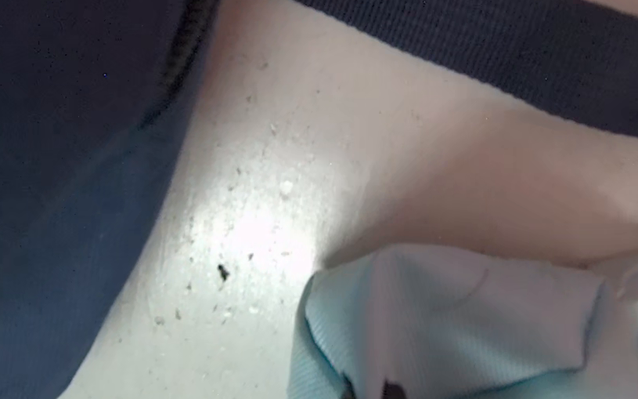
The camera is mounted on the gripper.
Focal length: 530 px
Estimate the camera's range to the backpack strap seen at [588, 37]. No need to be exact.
4 in
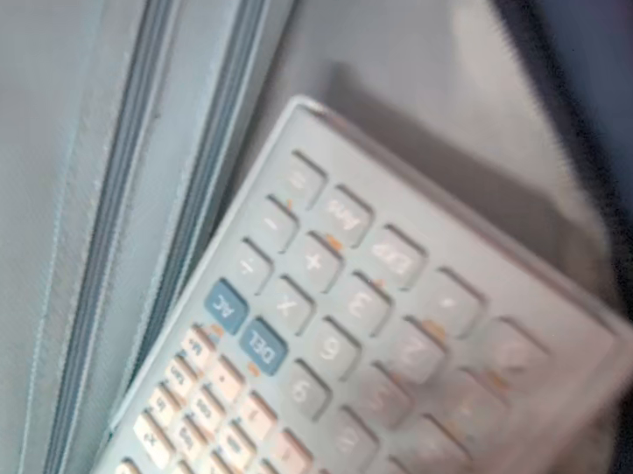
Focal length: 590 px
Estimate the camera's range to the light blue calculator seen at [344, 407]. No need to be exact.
5 in
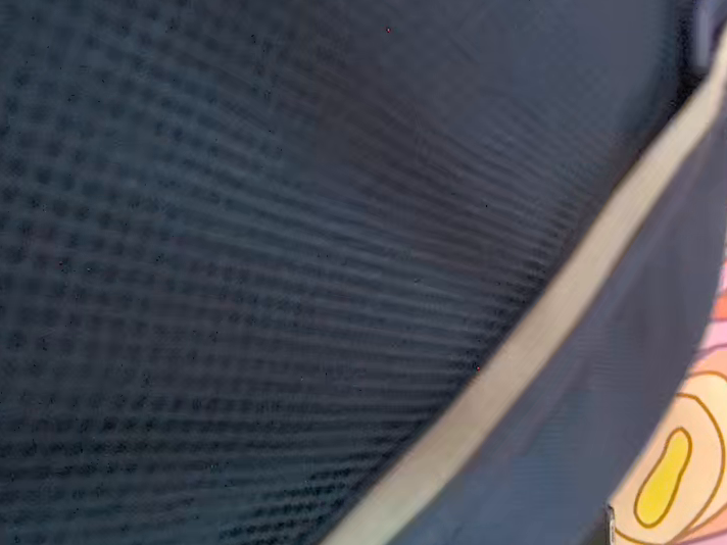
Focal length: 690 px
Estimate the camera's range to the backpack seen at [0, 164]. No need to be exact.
2 in
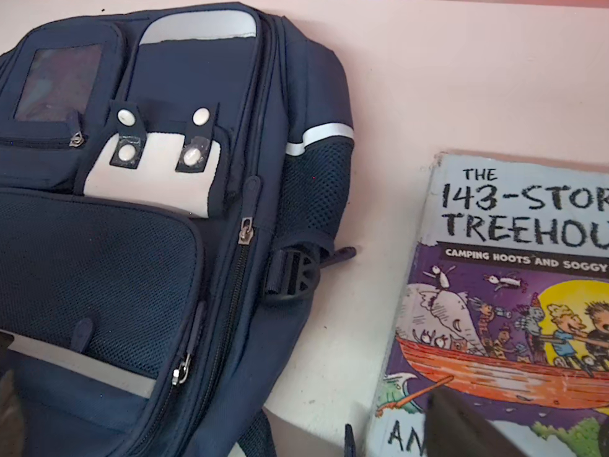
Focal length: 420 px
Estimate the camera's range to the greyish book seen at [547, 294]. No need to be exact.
11 in
